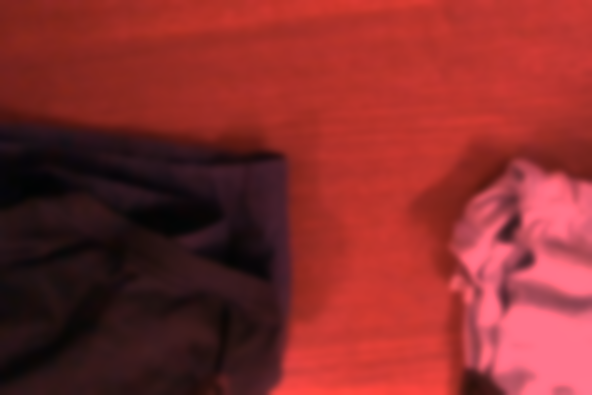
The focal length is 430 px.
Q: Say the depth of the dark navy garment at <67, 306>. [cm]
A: 27.4cm
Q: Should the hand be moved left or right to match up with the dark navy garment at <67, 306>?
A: Left
